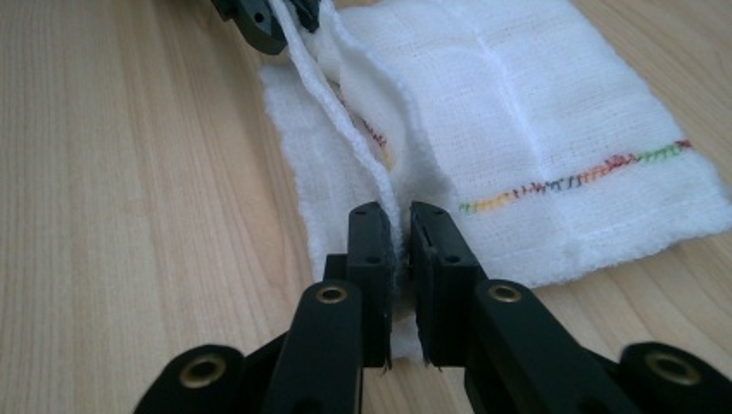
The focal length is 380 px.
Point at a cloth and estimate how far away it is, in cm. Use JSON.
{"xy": [466, 106], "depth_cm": 13.2}
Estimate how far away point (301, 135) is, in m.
0.140
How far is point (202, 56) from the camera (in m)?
0.180
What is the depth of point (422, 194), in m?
0.102
